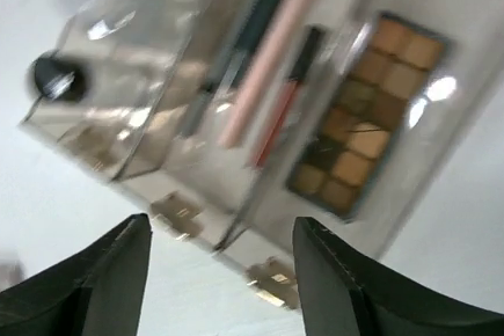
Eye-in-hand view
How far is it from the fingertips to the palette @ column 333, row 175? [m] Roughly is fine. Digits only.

0.17

